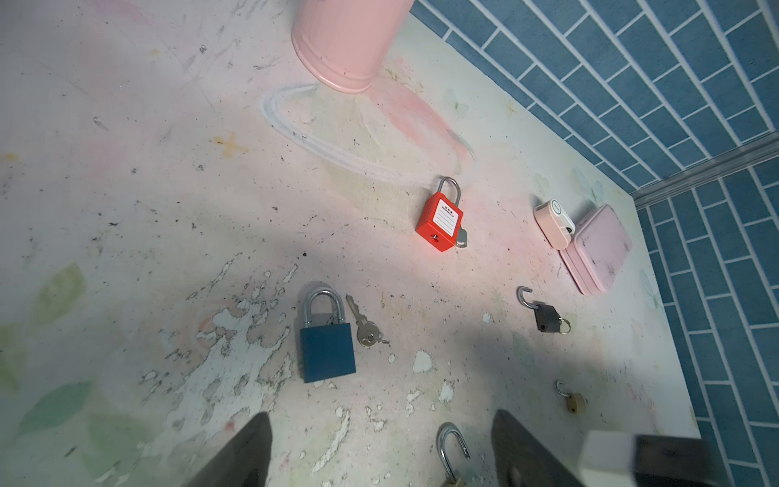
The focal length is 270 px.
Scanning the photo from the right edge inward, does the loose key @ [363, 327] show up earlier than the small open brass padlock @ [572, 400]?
no
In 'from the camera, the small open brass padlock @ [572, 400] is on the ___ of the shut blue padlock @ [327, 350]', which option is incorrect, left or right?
left
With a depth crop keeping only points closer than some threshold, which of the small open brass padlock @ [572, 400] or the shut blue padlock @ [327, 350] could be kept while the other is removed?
the shut blue padlock
